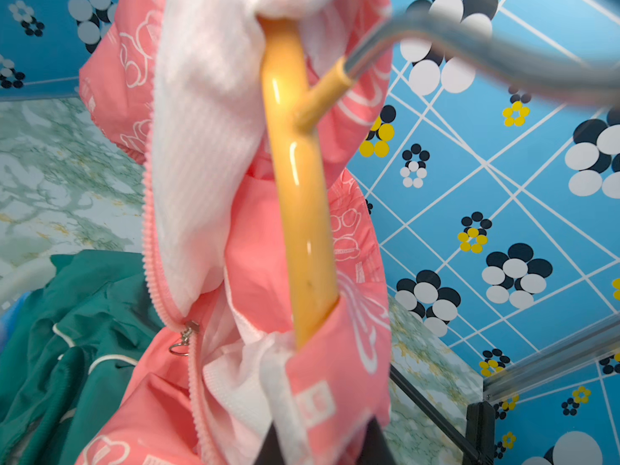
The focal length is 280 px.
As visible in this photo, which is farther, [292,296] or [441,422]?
[441,422]

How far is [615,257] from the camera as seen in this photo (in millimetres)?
472

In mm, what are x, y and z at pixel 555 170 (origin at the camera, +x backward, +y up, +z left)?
(-466, 99, -417)

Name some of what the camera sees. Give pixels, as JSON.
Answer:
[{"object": "shiny yellow tubular hanger", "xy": [302, 195]}]

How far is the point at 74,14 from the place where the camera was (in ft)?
1.974

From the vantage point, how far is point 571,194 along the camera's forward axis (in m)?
0.468

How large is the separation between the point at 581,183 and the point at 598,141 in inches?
2.50

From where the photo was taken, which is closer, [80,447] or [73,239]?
[80,447]

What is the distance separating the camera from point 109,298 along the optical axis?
26.8 cm

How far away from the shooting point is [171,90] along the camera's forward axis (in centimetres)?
7.0

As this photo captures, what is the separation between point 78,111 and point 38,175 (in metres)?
0.211

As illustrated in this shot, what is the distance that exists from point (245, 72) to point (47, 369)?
0.322 metres

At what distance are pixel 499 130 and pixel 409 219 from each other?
0.741 feet

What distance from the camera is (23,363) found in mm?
259

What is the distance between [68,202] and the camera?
0.479m

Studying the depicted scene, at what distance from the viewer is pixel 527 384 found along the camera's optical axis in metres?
0.605

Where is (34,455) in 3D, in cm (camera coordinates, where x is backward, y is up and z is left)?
(-20.2, -14.3, 19.0)

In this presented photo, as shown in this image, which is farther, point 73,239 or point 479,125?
point 479,125
